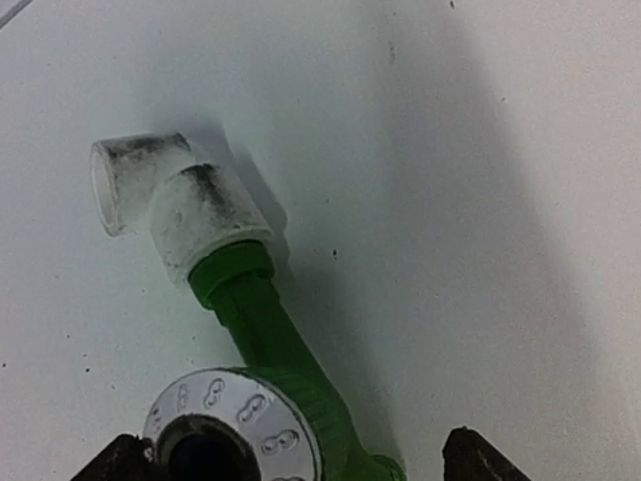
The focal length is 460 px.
Question: Estimate how far from the lens pixel (298, 414) is. No need to be exact.
Answer: 85mm.

Question: In this picture, how far from the camera is pixel (15, 103)? No need to be exact.
Answer: 248mm.

Question: Next: pixel (262, 477) or pixel (39, 24), which is closer to the camera?
Answer: Pixel (262, 477).

